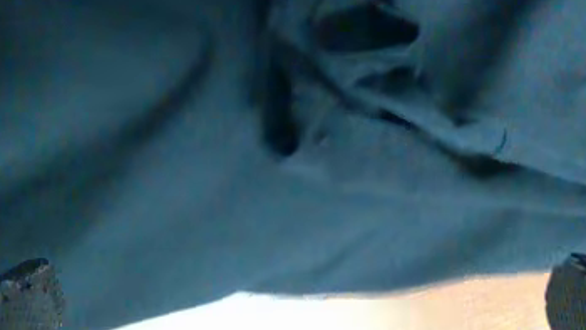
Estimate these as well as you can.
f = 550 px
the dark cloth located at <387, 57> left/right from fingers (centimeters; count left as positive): -2.5
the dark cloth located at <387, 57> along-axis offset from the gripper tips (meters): 0.085
